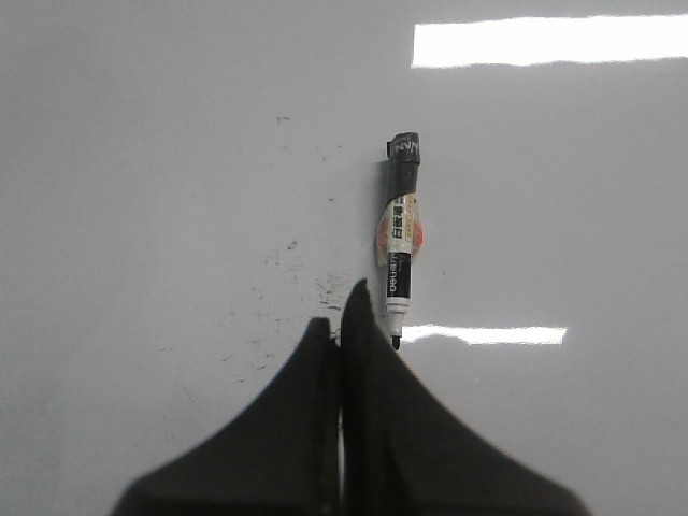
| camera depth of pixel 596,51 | 38 cm |
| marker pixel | 401,242 |
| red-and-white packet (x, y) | red-and-white packet not found |
